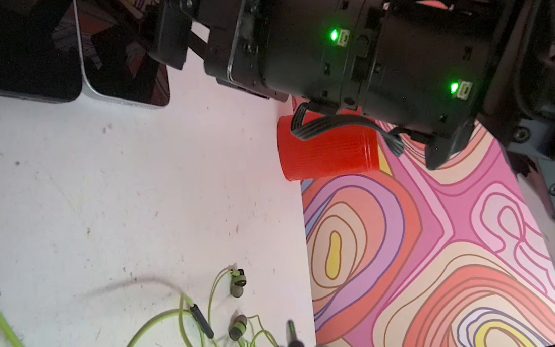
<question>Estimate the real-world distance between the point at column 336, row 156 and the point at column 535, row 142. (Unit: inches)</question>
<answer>Estimated: 14.9 in.</answer>
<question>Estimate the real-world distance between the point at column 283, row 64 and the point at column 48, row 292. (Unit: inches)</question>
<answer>Estimated: 5.8 in.</answer>
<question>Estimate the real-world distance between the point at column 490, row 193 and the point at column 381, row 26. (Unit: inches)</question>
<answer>Estimated: 23.0 in.</answer>
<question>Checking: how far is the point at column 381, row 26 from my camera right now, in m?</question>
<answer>Estimated at 0.149 m.</answer>
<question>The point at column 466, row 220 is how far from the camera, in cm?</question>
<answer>Depth: 61.8 cm.</answer>
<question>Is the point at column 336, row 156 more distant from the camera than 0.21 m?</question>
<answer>Yes</answer>
